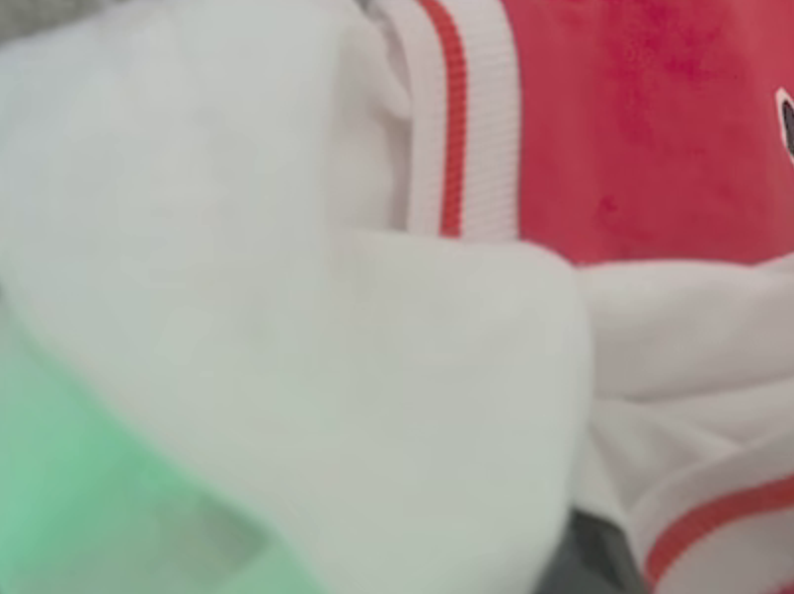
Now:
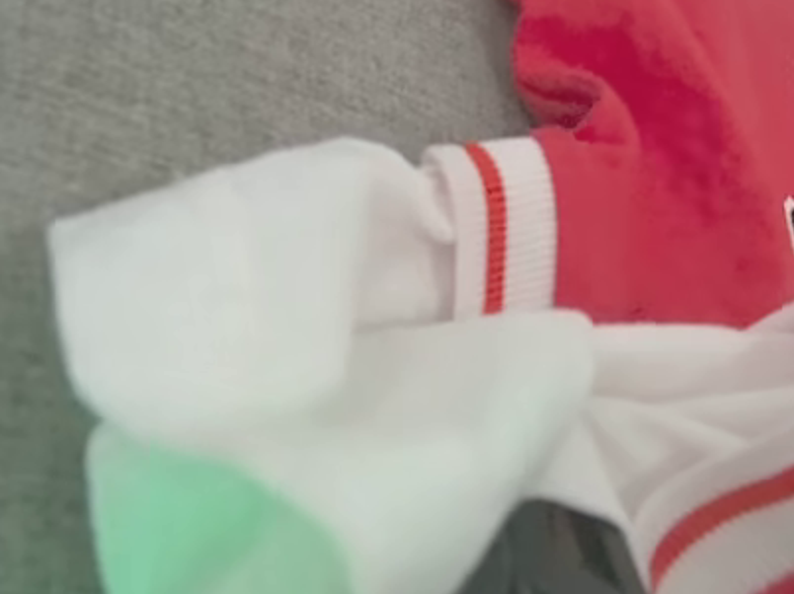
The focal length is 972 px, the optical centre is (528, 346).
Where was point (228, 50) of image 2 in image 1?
out of view
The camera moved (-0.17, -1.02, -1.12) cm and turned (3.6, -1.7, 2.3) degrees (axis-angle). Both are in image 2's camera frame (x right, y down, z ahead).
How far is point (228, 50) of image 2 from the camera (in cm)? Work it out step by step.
Same point in image 1: out of view, so can't triangulate
Depth ≈ 12.1 cm
